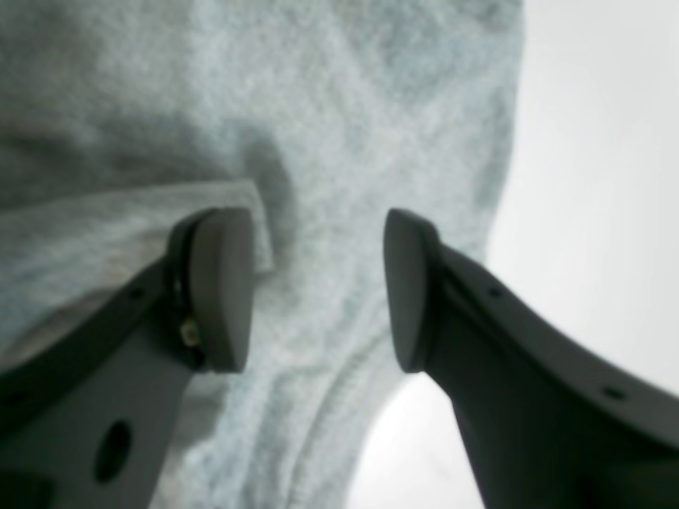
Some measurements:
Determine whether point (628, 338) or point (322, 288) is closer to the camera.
point (322, 288)
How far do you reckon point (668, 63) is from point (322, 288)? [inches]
10.3 inches
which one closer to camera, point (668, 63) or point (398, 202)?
point (398, 202)
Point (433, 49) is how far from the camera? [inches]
7.5 inches
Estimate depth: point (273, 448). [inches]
6.6 inches
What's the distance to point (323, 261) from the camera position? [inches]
6.9 inches
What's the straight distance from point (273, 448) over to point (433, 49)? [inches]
7.9 inches
